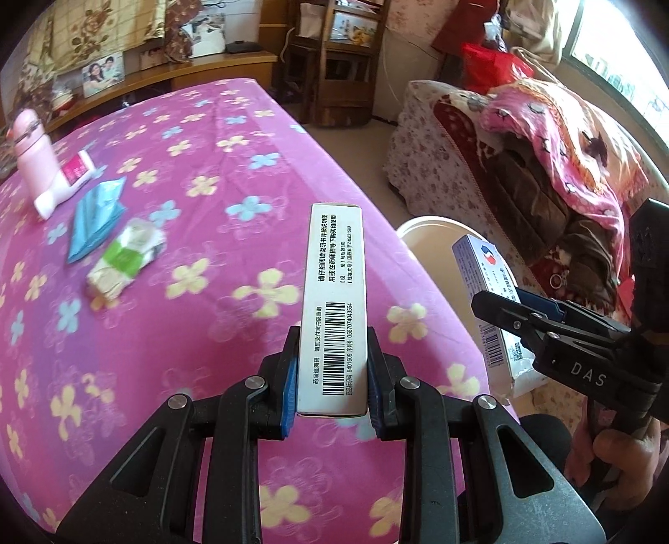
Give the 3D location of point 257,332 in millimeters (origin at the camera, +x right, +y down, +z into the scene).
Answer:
(-54, 43, 180)

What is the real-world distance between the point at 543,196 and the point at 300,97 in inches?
60.03

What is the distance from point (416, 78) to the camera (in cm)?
117.4

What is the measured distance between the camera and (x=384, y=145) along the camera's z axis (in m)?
1.27

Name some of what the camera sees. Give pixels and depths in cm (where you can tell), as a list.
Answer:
- pink flowered cloth (200, 175): 26.5 cm
- pink label (75, 168)
- flat blue packet (98, 217)
- pink plastic bottle (31, 147)
- crumpled green-and-white wrapper (125, 260): 16.8 cm
- barcode box (335, 301): 10.7 cm

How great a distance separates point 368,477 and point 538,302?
18.0cm

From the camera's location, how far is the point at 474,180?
60.9cm

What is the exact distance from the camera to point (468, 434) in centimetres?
6.2

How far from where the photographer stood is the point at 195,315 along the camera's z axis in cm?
17.7

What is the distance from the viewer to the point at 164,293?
0.18 metres

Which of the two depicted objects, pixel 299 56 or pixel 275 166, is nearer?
pixel 275 166

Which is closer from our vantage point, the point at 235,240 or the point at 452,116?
the point at 235,240

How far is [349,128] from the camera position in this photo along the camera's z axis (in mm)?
1328

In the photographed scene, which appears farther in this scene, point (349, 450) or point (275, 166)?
point (275, 166)

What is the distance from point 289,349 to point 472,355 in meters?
0.18

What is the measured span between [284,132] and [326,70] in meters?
1.21

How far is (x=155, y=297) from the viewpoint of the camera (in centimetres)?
17.7

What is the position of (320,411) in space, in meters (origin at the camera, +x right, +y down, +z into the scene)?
(-0.004, 0.051, 0.086)
